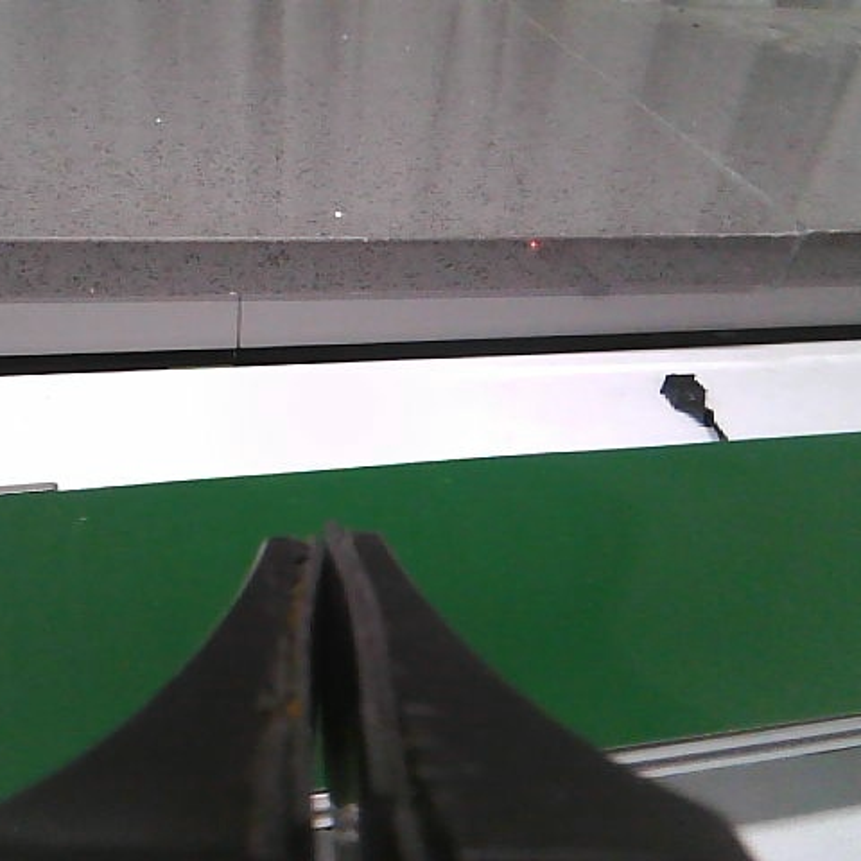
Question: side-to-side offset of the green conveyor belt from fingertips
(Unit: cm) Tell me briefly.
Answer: About 14.9 centimetres right, I think.

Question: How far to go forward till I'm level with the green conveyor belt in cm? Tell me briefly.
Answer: 21.8 centimetres in the pointing direction.

